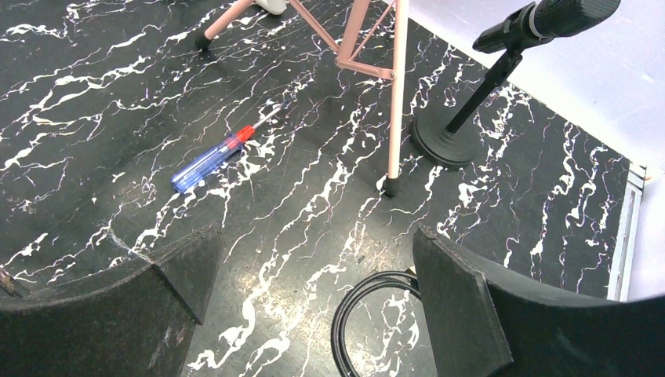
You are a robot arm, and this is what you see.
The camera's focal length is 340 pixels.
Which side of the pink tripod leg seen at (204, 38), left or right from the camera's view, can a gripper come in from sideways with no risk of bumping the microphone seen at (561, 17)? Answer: Left.
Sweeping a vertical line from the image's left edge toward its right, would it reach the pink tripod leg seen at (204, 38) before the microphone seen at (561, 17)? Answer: Yes.
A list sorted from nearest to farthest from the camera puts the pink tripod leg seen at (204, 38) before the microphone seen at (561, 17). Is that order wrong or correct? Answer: Wrong.
